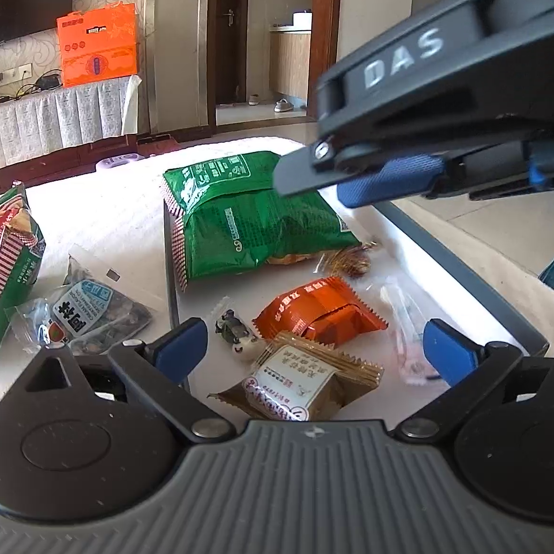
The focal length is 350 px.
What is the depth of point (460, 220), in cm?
137.8
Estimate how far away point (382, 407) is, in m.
0.158
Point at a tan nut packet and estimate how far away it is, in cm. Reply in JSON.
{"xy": [299, 380], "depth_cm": 14.1}
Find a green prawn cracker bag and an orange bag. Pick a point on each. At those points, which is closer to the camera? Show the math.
Green prawn cracker bag: pixel (234, 223), depth ≈ 22.1 cm
Orange bag: pixel (96, 41), depth ≈ 125.0 cm
Comparison: 22.1 < 125.0
Answer: green prawn cracker bag
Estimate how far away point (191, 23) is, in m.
1.796
